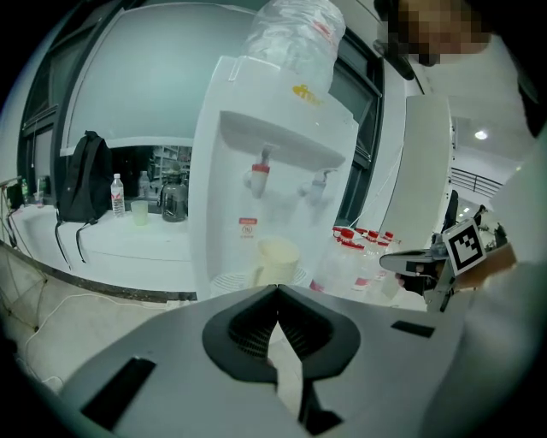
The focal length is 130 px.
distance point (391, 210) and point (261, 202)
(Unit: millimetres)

1253

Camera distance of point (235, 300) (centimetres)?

7.8

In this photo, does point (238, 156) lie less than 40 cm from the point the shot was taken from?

Yes

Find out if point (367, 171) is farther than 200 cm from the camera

No

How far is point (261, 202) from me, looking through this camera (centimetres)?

23.3

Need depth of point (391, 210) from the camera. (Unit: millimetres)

918

